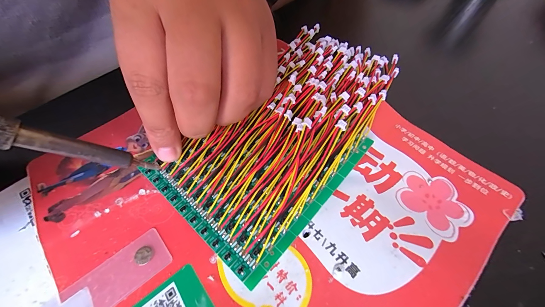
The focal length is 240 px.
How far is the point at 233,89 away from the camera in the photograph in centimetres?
11.2

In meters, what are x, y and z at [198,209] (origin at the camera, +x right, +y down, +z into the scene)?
(-0.038, 0.029, 0.122)

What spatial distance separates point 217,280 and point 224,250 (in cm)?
1.2

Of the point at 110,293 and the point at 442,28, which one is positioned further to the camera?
the point at 442,28

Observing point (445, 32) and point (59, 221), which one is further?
point (445, 32)

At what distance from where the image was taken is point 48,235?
0.12 metres

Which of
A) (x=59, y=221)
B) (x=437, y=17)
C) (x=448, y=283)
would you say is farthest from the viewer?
(x=437, y=17)

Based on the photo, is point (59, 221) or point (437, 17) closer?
point (59, 221)

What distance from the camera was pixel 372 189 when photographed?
4.96 inches

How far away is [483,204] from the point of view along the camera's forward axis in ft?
0.40

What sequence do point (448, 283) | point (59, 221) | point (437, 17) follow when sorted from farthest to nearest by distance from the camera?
point (437, 17)
point (59, 221)
point (448, 283)

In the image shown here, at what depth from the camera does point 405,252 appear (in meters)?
0.10

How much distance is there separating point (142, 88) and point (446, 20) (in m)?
0.35

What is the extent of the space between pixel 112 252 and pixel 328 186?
0.11 metres

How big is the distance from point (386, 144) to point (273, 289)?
103mm

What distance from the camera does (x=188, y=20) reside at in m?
0.10

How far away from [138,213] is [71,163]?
6.1 cm

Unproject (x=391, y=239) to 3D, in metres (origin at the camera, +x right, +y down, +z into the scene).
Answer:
(0.053, 0.039, 0.108)

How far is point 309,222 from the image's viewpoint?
116 millimetres

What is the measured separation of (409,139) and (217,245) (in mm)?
126

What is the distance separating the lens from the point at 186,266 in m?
0.11

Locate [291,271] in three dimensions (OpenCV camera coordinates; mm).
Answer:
(8, 51, 104)

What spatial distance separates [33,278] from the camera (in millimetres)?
111
